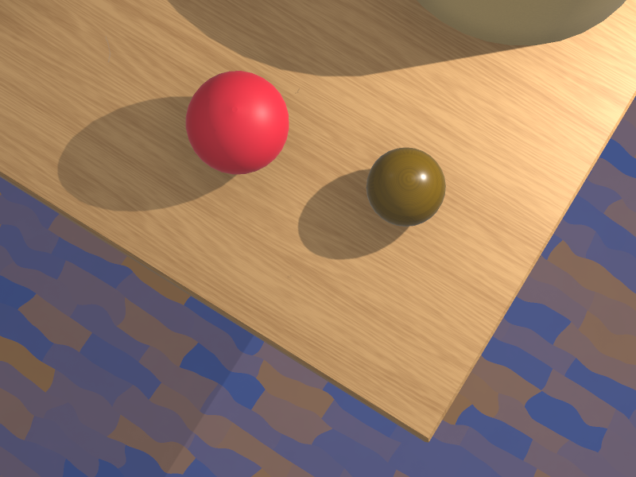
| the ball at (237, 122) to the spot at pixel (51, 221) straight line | 0.909 meters |
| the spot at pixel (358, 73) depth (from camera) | 0.820 meters |
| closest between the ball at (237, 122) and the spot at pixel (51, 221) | the ball at (237, 122) |
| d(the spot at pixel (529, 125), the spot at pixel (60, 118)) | 0.316 meters |
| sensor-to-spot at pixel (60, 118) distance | 0.813 meters |
